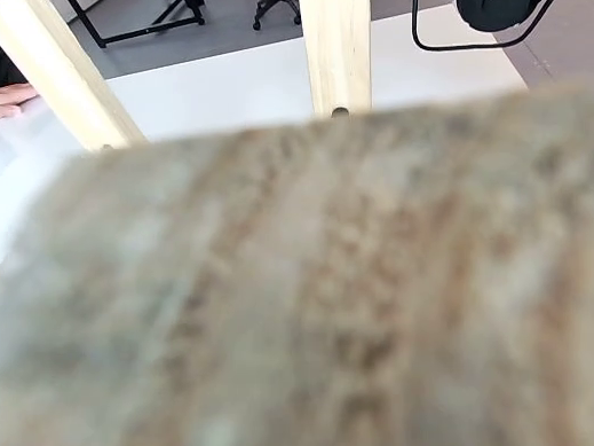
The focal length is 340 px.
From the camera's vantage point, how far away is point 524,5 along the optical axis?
0.988ft

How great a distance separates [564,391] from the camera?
0.105 ft

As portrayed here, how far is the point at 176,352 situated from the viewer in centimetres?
3.7

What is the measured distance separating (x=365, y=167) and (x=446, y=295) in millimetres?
20

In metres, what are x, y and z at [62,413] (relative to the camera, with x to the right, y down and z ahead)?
(-0.023, 0.019, 0.037)

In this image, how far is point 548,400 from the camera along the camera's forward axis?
32mm

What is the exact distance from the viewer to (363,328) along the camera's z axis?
0.116 ft

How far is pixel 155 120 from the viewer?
55.2 centimetres

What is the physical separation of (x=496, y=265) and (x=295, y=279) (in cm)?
2.2

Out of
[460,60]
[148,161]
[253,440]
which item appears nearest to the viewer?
[253,440]

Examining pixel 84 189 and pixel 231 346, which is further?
pixel 84 189

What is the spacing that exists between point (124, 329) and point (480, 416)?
0.038m

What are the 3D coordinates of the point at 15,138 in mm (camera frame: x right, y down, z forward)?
(-467, -141, 633)

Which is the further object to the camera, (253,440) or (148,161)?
(148,161)

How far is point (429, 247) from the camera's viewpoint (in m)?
0.038

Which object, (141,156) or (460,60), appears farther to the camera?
(460,60)

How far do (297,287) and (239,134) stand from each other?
0.037m

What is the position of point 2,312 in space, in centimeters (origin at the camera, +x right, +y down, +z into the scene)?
(-3.7, 1.1, 4.8)

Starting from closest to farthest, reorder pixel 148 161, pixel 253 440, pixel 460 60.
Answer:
pixel 253 440 → pixel 148 161 → pixel 460 60

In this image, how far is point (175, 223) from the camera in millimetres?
49

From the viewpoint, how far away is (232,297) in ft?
0.130

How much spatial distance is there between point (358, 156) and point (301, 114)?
0.437 m
